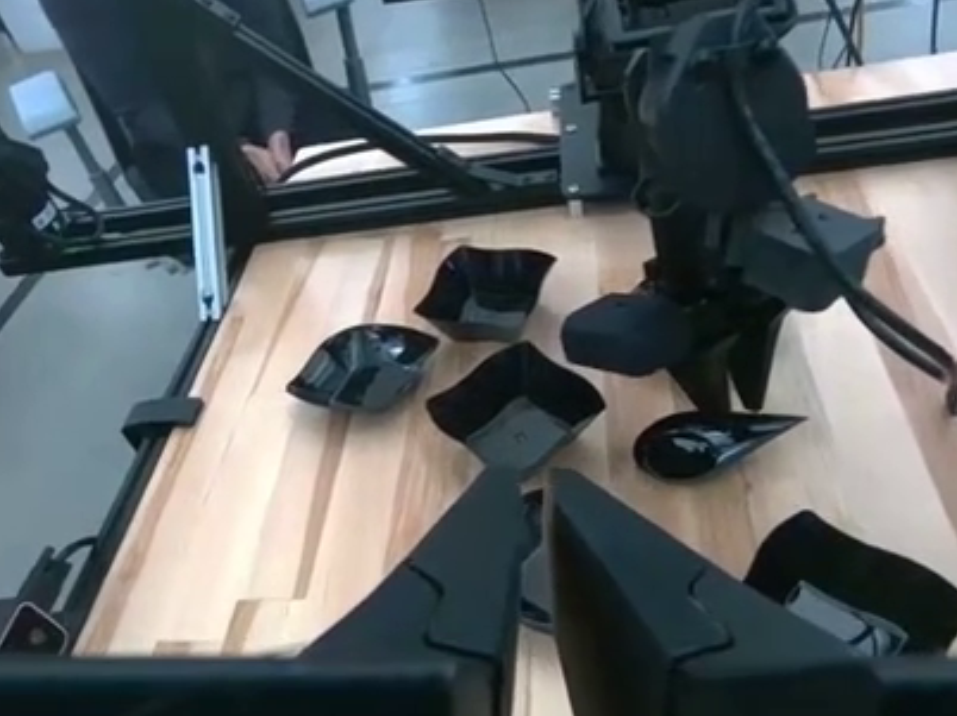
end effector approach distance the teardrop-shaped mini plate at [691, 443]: 0.31 m
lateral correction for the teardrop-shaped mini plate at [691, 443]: right
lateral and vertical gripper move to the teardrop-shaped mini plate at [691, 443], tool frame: right 0.13 m, down 0.15 m
